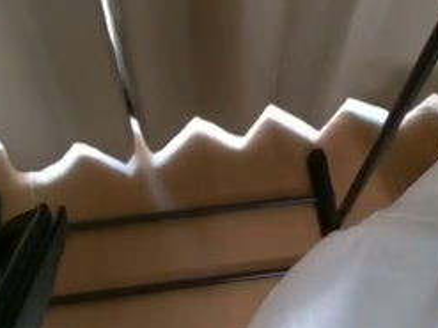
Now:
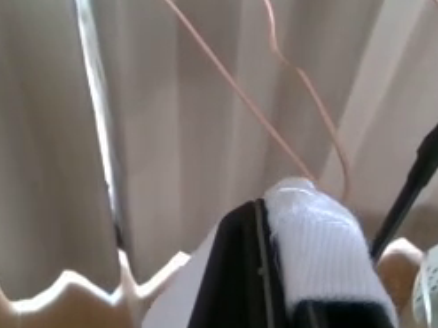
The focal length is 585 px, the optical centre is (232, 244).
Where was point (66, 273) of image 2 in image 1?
[76, 146]
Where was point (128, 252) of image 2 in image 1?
[140, 119]
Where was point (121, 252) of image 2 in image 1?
[133, 119]
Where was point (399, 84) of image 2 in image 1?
out of view
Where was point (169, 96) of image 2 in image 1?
out of view
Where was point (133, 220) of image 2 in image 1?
[141, 76]
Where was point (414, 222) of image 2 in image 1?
out of view
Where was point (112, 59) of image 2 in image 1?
out of view
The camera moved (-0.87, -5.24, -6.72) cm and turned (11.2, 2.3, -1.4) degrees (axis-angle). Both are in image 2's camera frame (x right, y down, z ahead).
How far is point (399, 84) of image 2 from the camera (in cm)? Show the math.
Same point in image 1: out of view, so can't triangulate
Depth ≈ 104.6 cm
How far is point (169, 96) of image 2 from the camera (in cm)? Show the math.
Same point in image 1: out of view, so can't triangulate
Depth ≈ 95.8 cm
